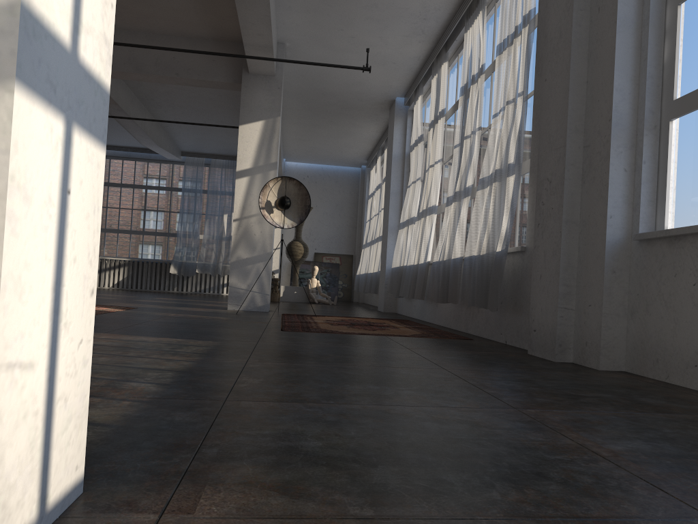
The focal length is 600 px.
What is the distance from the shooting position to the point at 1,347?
81 centimetres

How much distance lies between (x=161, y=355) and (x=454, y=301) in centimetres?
381

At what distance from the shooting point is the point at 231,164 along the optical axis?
17272mm

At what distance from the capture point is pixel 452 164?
24.5 ft

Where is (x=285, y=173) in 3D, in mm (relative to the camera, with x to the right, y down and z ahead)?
(-2611, -2981, 17735)

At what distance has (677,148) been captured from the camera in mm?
3625

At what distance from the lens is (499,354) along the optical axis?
4.46 m

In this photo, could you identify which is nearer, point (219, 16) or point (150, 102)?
point (219, 16)

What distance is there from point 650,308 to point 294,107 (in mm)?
9818

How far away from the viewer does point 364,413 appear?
209cm

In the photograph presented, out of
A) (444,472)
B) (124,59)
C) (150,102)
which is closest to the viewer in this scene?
(444,472)

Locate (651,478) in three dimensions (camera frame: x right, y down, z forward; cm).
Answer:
(69, 51, 151)

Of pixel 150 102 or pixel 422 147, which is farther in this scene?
pixel 150 102

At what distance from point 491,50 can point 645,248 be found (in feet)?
12.8

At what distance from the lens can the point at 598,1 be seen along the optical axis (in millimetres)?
4110

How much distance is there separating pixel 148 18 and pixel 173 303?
14.1ft

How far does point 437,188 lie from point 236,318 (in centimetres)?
325

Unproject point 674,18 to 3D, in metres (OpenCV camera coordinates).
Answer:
(1.84, -1.58, 3.71)

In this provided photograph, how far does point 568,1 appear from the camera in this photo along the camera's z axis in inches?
169

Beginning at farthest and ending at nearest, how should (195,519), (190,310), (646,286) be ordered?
(190,310) → (646,286) → (195,519)

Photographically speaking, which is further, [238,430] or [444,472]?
[238,430]

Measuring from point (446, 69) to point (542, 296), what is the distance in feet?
16.4

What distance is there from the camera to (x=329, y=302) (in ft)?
44.7
